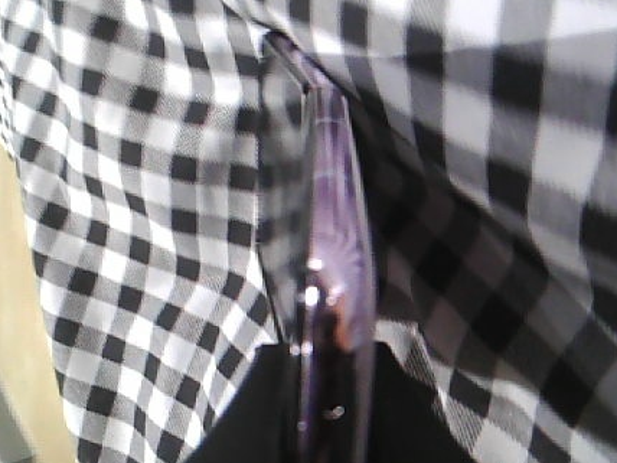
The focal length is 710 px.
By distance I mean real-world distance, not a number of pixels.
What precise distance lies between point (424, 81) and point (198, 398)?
16.3cm

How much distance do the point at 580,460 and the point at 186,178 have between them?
0.525ft

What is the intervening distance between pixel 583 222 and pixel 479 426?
0.192 ft

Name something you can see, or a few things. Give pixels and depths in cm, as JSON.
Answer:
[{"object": "phone", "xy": [330, 257], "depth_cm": 10.2}]

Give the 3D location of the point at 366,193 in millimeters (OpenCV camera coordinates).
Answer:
(15, -10, 185)

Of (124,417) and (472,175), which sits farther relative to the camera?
(124,417)

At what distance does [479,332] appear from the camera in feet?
0.511

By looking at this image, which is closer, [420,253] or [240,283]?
[420,253]

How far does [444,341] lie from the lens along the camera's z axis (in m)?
0.165

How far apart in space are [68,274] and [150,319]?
4.0 cm

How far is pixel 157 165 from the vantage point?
25.0 centimetres

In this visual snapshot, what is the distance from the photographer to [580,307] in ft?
0.433

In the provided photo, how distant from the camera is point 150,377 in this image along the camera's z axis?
10.85 inches

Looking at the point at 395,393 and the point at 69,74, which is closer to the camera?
the point at 395,393

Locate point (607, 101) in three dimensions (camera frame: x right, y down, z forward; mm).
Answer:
(45, -20, 107)

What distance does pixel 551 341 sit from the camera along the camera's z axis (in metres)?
0.139

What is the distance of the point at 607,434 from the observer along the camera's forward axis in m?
0.130

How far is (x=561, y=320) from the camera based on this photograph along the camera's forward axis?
0.136 metres
